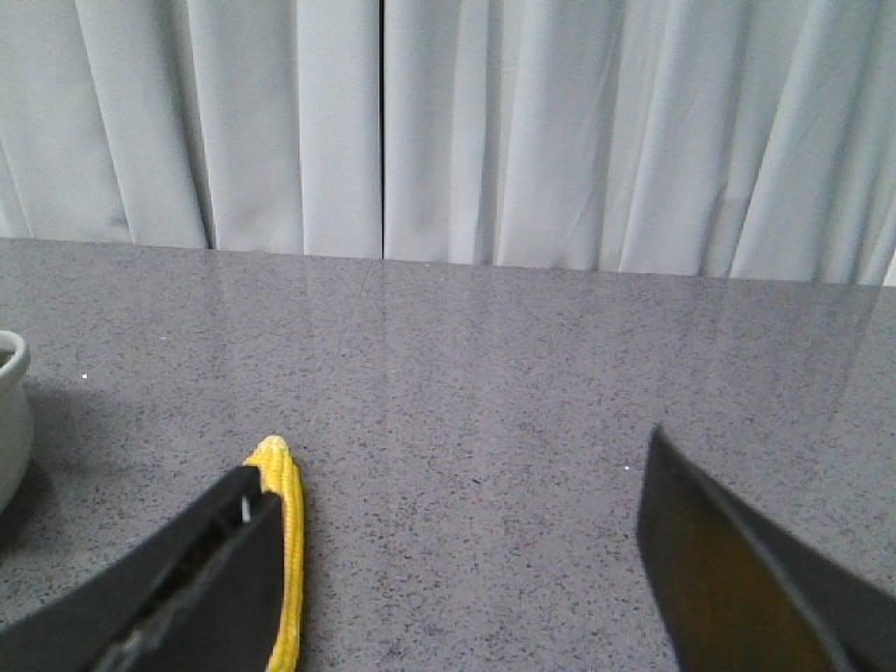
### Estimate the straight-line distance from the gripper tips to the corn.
32.9 centimetres.

